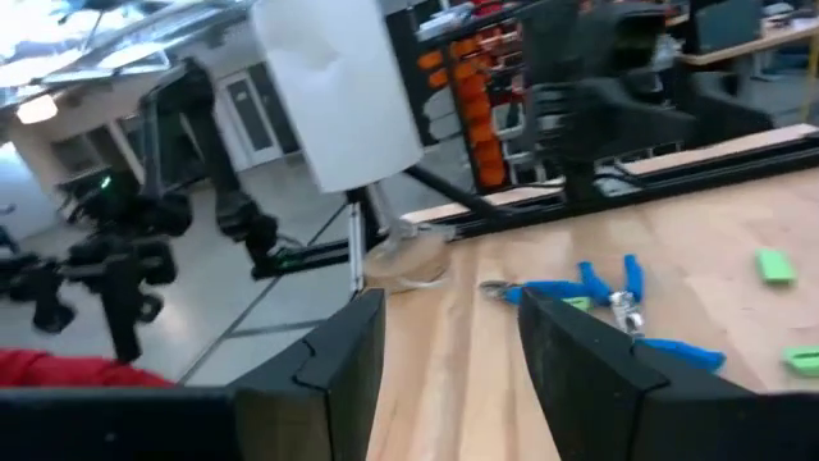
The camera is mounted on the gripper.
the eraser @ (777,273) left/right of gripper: right
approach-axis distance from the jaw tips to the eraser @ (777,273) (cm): 26
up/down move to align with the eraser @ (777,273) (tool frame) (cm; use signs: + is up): -12
